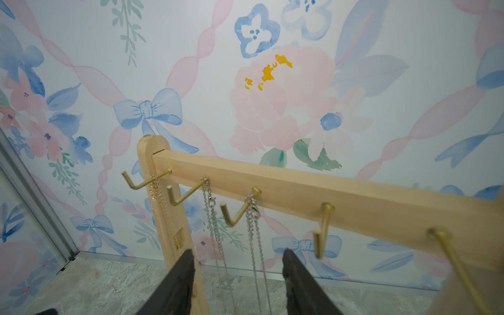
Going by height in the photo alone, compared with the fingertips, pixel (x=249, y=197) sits higher.
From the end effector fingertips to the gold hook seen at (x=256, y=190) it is 3.6 cm.
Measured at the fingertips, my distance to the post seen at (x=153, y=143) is 11.8 cm.
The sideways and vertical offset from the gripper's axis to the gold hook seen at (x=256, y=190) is 0.9 cm right and 2.1 cm up.
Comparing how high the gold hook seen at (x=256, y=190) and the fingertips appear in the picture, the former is higher.
